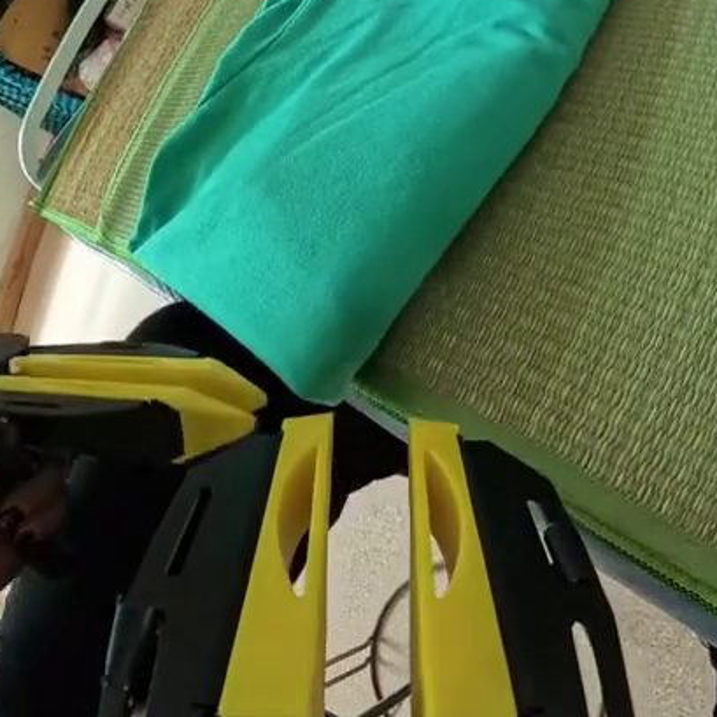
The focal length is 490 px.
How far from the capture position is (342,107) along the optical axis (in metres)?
0.325

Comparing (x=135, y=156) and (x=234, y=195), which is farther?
(x=135, y=156)

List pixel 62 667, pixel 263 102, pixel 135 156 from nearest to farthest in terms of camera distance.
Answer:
pixel 62 667
pixel 263 102
pixel 135 156

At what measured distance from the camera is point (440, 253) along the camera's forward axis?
27.9 centimetres

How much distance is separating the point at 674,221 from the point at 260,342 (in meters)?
0.242

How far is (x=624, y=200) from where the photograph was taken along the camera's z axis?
0.237m

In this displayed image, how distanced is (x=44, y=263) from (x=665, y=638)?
3.274 meters

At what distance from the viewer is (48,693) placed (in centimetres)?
24.9

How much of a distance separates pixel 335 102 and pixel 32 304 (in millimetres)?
3007

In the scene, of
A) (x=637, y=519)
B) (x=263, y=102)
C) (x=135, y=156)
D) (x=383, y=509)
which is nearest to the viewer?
(x=637, y=519)

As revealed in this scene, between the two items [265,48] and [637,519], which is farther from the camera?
[265,48]

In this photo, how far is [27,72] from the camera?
6.082 feet

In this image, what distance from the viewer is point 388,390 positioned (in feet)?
0.937

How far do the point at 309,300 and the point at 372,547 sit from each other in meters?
0.826

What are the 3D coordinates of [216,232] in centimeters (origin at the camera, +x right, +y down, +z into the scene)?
(-10.1, -9.2, 34.4)

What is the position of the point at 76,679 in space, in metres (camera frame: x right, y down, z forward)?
(-0.198, 0.211, 0.258)

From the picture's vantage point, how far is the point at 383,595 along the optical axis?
0.951 metres

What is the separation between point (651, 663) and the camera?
0.625 m

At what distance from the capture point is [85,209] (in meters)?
0.650

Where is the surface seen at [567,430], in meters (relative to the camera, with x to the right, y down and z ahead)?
(0.100, 0.033, 0.222)

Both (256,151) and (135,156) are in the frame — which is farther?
(135,156)

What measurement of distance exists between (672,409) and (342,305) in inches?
7.03

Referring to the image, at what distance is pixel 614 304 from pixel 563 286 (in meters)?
0.029
